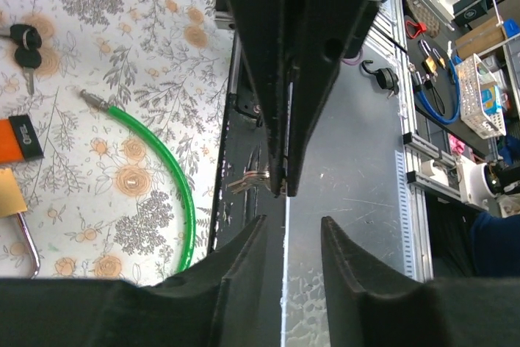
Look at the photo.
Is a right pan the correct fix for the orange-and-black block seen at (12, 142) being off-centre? No.
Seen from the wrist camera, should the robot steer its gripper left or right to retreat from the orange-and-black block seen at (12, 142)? Right.
